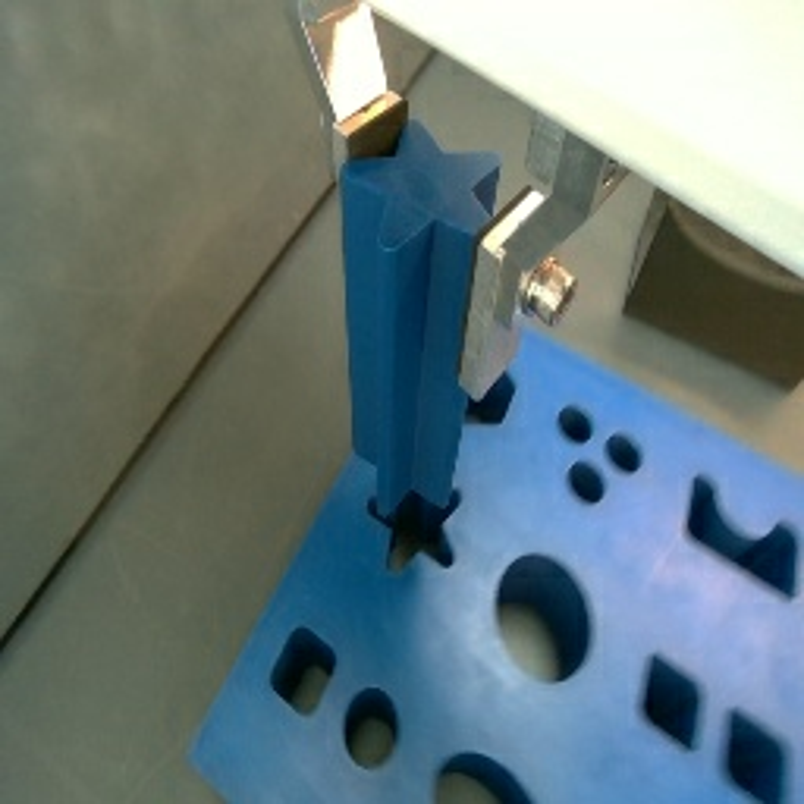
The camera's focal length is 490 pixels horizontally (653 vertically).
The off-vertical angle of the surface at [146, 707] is 90°.
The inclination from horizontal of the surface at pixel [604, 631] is 1°.
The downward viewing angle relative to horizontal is 53°.
